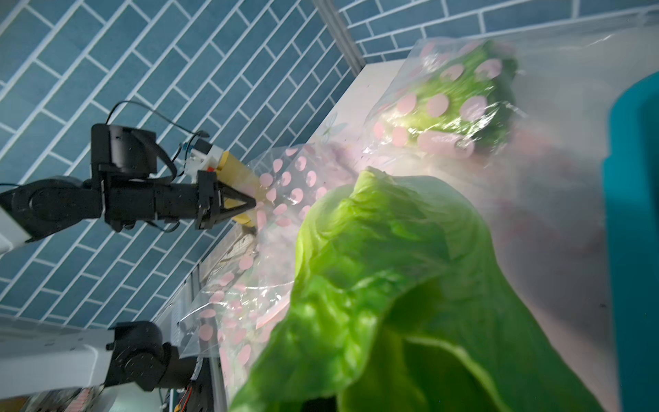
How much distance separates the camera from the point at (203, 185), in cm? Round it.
37cm

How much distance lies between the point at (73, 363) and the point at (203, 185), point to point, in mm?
287mm

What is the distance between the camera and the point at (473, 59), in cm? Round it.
27cm

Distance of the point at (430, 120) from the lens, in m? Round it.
0.28m

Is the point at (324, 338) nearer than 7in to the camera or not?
Yes

